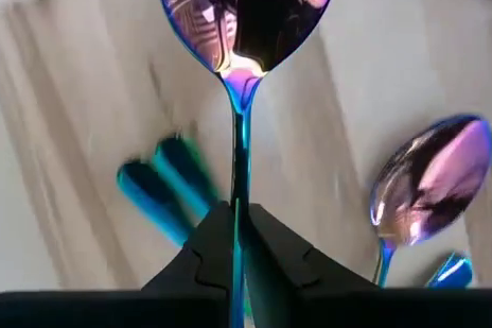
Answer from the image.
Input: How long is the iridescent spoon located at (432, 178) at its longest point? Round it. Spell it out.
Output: Seven centimetres.
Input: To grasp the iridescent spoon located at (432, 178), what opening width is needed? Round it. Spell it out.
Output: Four centimetres.
